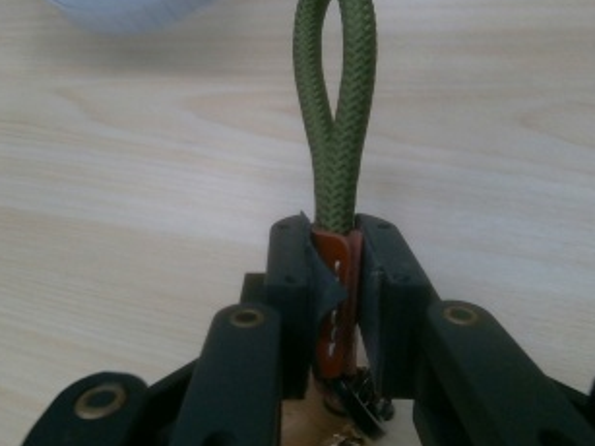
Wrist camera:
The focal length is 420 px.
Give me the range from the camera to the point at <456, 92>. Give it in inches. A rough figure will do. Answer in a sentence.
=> Looking through the camera, the point at <456, 92> is about 7in away.
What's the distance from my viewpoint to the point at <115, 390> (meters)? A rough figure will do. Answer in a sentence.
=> The distance from the camera to the point at <115, 390> is 0.06m.
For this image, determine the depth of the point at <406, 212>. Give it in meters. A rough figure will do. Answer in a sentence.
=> Measured from the camera, the point at <406, 212> is 0.16m away.
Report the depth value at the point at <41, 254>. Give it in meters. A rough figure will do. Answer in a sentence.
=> In this image, the depth of the point at <41, 254> is roughly 0.21m.
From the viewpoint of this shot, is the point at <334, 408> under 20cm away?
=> Yes.
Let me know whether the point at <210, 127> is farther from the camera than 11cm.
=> Yes.
